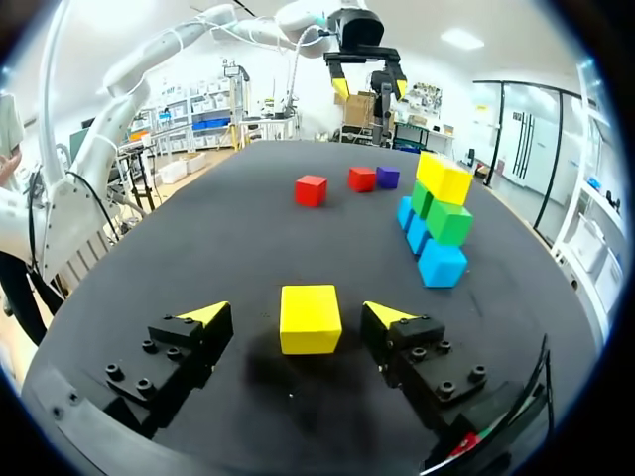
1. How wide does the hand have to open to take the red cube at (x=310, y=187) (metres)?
Approximately 0.038 m.
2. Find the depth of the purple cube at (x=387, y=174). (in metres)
Approximately 0.310 m.
